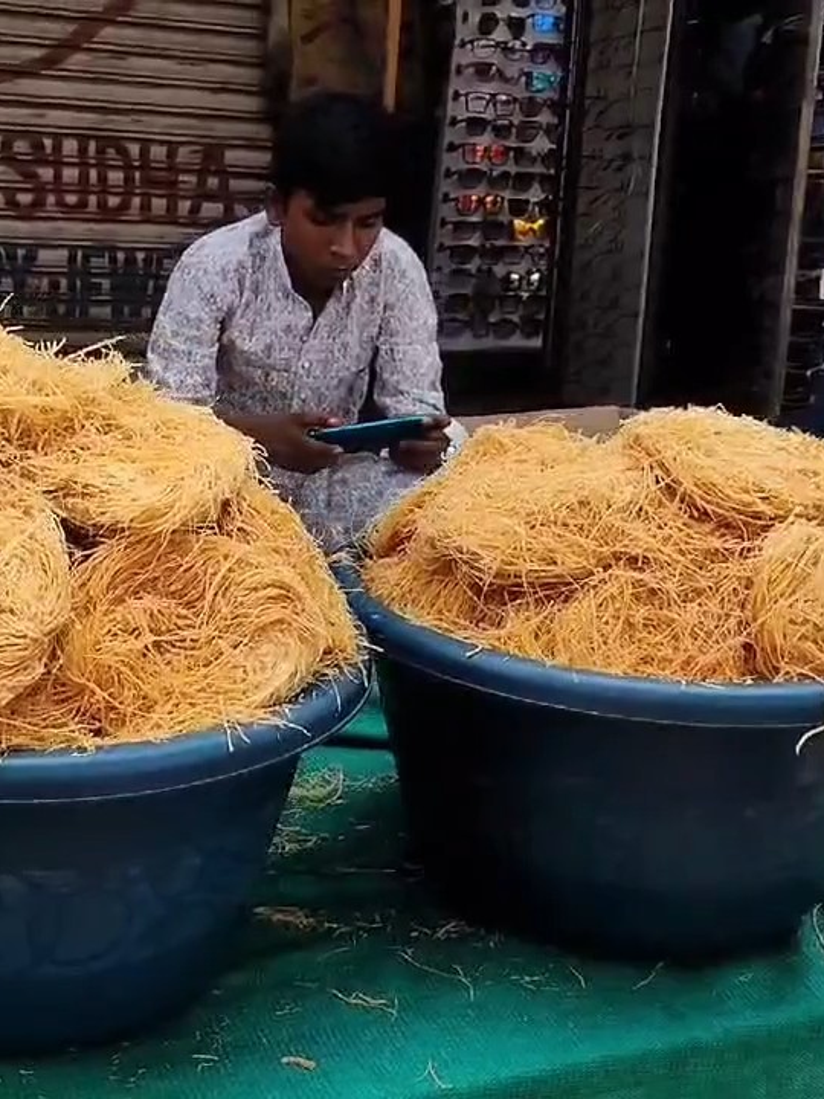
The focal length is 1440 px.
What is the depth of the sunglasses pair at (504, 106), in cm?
537.1
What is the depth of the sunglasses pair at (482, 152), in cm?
541.8
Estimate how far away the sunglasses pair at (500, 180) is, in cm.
550.0
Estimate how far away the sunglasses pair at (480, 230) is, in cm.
554.7
